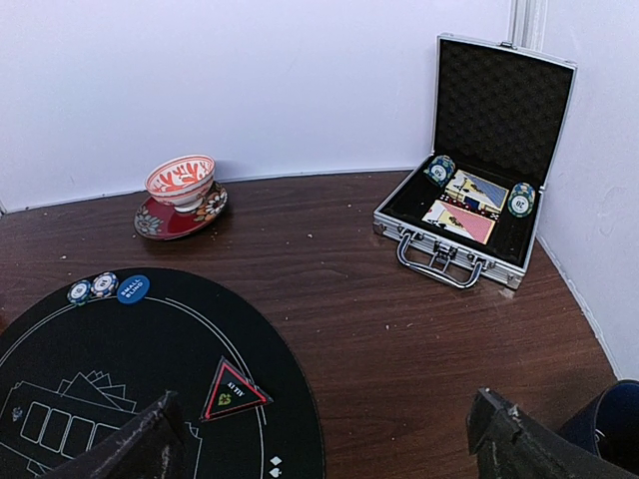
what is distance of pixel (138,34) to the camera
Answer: 16.8 in
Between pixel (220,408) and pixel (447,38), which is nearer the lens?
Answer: pixel (220,408)
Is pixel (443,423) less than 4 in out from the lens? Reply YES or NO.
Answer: NO
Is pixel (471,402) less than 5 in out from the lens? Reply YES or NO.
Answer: NO
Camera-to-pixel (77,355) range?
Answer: 12.1 in
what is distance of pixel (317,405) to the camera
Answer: 10.9 in
